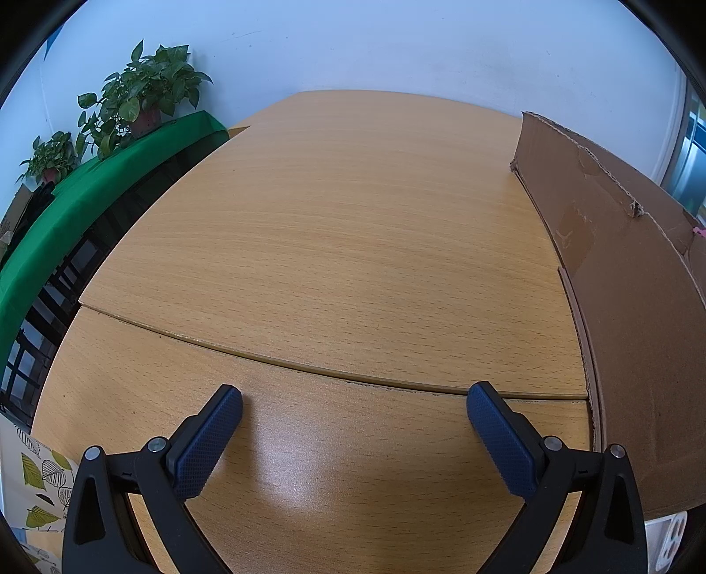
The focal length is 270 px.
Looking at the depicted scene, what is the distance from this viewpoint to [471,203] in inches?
8.16

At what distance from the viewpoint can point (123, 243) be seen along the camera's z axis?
194mm

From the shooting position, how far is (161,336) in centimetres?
14.0

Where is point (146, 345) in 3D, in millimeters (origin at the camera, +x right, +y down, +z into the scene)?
(-132, 25, 136)

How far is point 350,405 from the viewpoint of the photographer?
0.120m

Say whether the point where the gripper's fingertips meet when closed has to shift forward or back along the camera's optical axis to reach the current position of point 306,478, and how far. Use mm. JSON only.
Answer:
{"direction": "back", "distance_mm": 30}

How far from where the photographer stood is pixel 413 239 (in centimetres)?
17.8

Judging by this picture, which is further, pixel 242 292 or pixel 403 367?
pixel 242 292

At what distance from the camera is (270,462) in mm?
104

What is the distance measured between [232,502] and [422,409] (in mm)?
100

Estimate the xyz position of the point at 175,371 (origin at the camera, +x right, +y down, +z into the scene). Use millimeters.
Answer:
(-100, 37, 127)

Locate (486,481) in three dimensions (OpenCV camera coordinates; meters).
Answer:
(0.061, 0.081, 0.095)

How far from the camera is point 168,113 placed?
0.533 m

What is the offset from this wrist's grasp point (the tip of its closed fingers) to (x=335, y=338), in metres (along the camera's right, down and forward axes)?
(-0.009, -0.019, 0.006)

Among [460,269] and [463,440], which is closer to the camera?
[463,440]

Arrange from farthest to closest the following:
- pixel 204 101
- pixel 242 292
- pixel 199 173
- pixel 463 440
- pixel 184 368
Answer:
pixel 204 101 > pixel 199 173 > pixel 242 292 > pixel 184 368 > pixel 463 440

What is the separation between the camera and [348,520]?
0.089 meters

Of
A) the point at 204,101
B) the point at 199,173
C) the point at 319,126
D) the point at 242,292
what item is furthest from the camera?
the point at 204,101

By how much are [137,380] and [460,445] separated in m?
0.182

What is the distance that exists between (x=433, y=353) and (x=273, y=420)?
8.4 cm

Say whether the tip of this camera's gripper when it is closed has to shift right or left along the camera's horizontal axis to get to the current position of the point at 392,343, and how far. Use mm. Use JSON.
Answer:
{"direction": "right", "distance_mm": 20}

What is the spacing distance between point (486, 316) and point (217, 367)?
0.153m

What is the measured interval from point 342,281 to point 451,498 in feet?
0.423

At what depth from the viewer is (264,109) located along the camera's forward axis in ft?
1.530

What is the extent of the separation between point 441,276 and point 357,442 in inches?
4.19

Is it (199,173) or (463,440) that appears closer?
(463,440)

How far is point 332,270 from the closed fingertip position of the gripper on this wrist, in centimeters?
6.5
